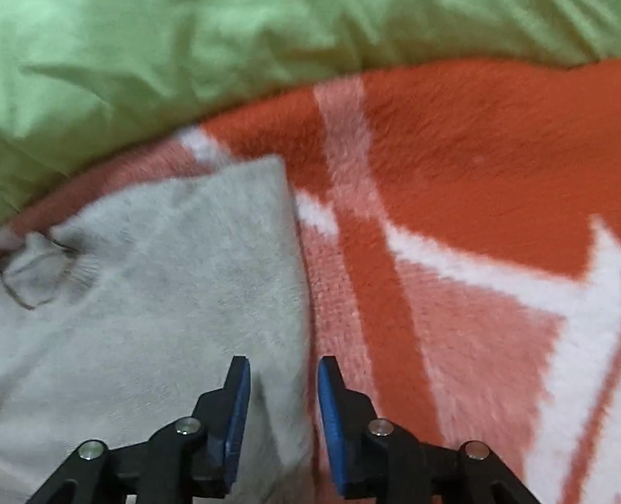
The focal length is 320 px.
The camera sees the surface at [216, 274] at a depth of 17 centimetres.
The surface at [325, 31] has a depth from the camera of 19 centimetres.
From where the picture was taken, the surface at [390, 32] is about 19 centimetres away.
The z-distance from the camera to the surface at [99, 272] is 18 centimetres.
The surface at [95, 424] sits 13 centimetres from the camera.
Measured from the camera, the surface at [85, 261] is 18 centimetres away.
